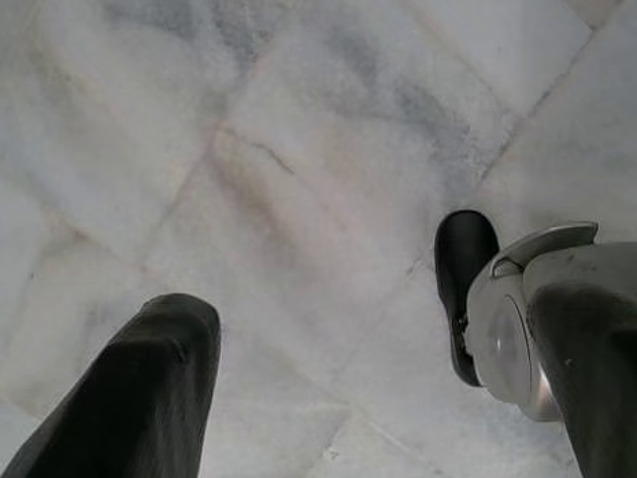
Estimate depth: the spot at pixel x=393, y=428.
Looks like 63.6 cm.
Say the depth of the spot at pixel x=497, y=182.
I'd estimate 60.1 cm.
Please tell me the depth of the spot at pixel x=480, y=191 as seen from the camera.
Close to 60.4 cm.
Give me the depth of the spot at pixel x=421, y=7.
60.3 cm, roughly.
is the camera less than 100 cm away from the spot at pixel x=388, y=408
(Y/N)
Y
